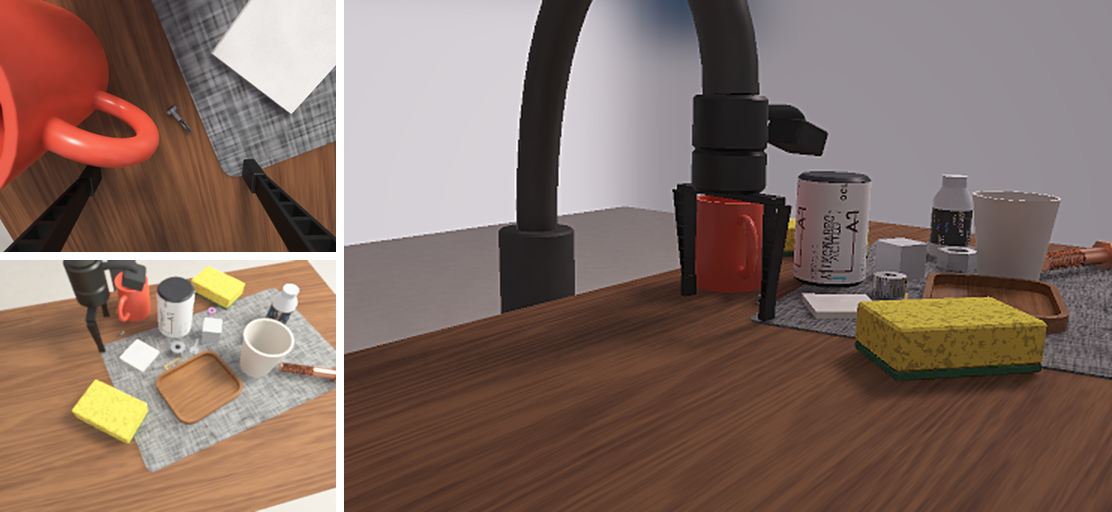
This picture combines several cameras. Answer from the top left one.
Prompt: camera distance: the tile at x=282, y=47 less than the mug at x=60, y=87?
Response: no

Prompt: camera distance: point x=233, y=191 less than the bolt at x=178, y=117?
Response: no

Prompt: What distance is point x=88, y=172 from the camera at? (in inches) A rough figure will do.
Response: 5 in

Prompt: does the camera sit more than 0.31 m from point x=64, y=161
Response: no

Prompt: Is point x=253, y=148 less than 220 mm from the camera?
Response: yes

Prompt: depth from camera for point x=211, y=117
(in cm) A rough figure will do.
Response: 14 cm

